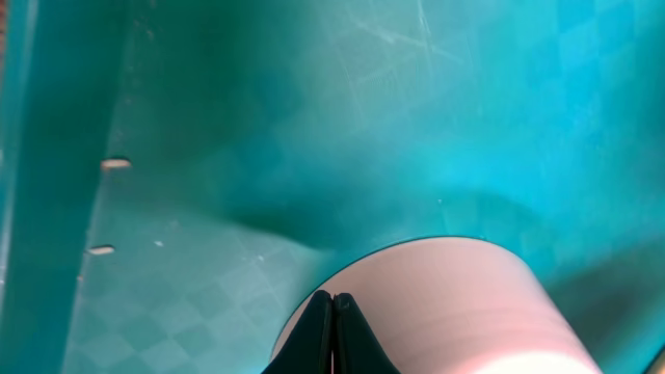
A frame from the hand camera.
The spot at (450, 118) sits 10.4 centimeters from the camera.
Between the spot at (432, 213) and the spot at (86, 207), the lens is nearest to the spot at (86, 207).
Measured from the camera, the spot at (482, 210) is 11.9 centimeters away.
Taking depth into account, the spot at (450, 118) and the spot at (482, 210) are 3.7 centimeters apart.
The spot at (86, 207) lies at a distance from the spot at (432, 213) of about 10.4 centimeters.
